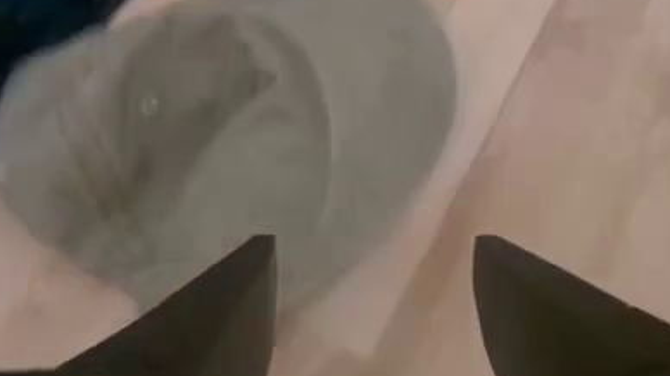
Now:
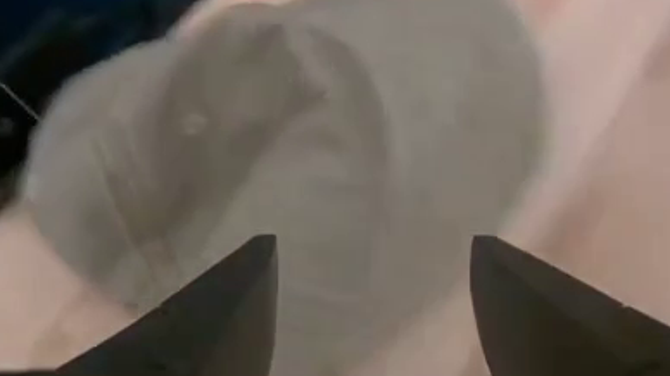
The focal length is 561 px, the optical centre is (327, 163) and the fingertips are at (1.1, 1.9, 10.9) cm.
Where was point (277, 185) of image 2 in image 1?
[231, 161]
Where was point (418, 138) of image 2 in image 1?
[353, 117]
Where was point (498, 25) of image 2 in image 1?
[411, 14]
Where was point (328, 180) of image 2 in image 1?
[278, 151]
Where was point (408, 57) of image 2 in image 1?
[338, 44]
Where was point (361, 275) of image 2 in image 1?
[308, 228]
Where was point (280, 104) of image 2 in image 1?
[228, 88]
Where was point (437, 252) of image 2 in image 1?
[372, 213]
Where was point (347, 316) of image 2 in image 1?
[298, 263]
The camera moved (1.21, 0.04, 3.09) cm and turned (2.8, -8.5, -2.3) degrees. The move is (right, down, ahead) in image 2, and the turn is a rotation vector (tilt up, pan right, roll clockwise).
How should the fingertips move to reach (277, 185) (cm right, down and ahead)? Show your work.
In image 1: (231, 161)
Lens distortion: small
With the camera's turn undone = (231, 161) rotated by (-2.8, 8.5, 2.3) degrees = (315, 186)
Shift in x = 315 - 277 = 38 px
Pixels from centre = 315 - 327 = -12 px
Depth = (focal length × move right - pixels from centre × move ahead) / shift = (561 × 1.21 - (-12) × 3.09) / 38 = (678.81 - (-37.08)) / 38 = 715.89 / 38 = 18.8 cm
Right of the camera = (x - centre x) × depth / focal length = (277 - 327) × 18.8 / 561 = -1.7 cm
Down from the camera = (y - centre y) × depth / focal length = (185 - 163) × 18.8 / 561 = 0.7 cm
From the fingertips = (right, down, depth) - fingertips = (-1.7, 0.7, 18.8) - (1.1, 1.9, 10.9) = (-2.8, -1.2, 7.9) cm
If I closed now, would that point be between the fingertips? no
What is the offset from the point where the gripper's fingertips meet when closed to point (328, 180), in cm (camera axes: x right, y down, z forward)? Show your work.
In image 1: (278, 151)
Lens distortion: small
With the camera's turn undone = (278, 151) rotated by (-2.8, 8.5, 2.3) degrees = (361, 178)
Shift in x = 361 - 328 = 33 px
Pixels from centre = 361 - 327 = 34 px
Depth = (focal length × move right - pixels from centre × move ahead) / shift = (561 × 1.21 - 34 × 3.09) / 33 = (678.81 - 105.06) / 33 = 573.75 / 33 = 17.4 cm
Right of the camera = (x - centre x) × depth / focal length = (328 - 327) × 17.4 / 561 = 0.0 cm
Down from the camera = (y - centre y) × depth / focal length = (180 - 163) × 17.4 / 561 = 0.5 cm
From the fingertips = (right, down, depth) - fingertips = (0.0, 0.5, 17.4) - (1.1, 1.9, 10.9) = (-1.1, -1.4, 6.5) cm
If I closed now, would that point be between the fingertips? no
